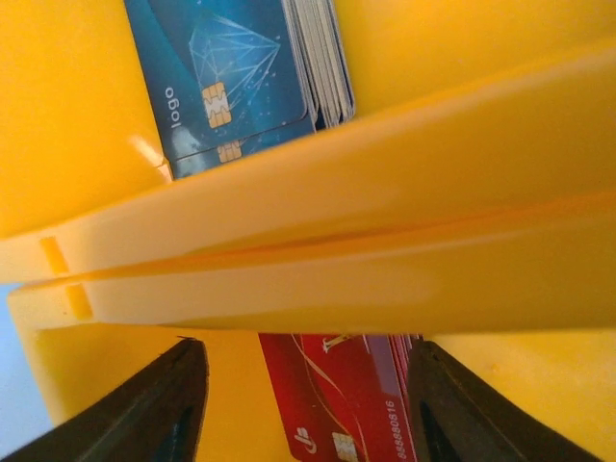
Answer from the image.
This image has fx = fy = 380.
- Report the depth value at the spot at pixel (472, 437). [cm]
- Approximately 7.2 cm.
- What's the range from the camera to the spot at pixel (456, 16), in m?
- 0.092 m or so.
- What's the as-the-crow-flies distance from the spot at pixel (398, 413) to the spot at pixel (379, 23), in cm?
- Close to 11.3 cm.
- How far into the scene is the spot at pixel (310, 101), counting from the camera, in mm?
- I'd say 90 mm.
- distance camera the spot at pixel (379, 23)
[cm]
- Somewhere near 10.1 cm.
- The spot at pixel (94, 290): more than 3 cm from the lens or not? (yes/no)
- Yes.
